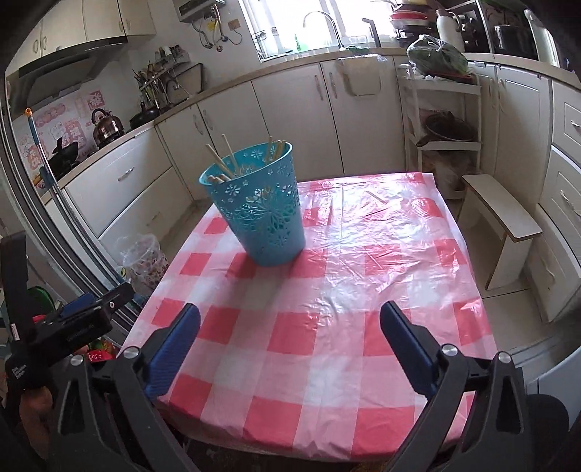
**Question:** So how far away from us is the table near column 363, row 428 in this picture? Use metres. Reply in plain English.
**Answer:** The z-distance from the camera to the table near column 363, row 428 is 0.144 m.

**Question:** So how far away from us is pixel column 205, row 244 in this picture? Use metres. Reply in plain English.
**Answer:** The z-distance from the camera to pixel column 205, row 244 is 0.440 m.

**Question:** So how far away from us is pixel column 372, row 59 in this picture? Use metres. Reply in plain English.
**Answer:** The z-distance from the camera to pixel column 372, row 59 is 0.658 m.

